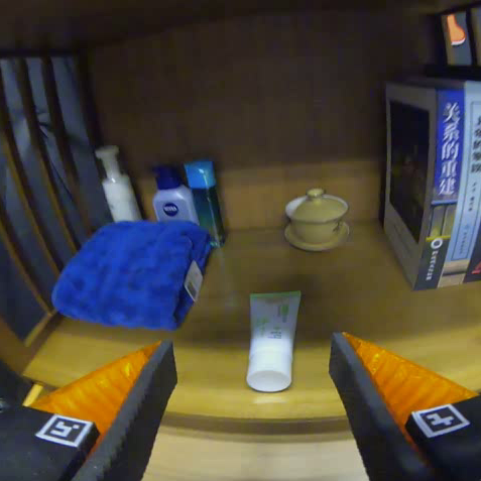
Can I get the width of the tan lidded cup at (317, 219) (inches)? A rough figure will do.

It measures about 3 inches.

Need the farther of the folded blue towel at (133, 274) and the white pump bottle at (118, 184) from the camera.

The white pump bottle is farther.

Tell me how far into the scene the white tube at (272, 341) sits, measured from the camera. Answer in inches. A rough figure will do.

About 11 inches from the camera.

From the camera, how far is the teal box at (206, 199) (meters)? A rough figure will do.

0.47 meters, roughly.

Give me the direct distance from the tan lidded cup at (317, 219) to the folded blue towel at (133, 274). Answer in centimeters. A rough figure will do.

I'd say 24 centimeters.

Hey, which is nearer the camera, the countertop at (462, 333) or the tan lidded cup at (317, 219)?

The countertop, by the look of it.

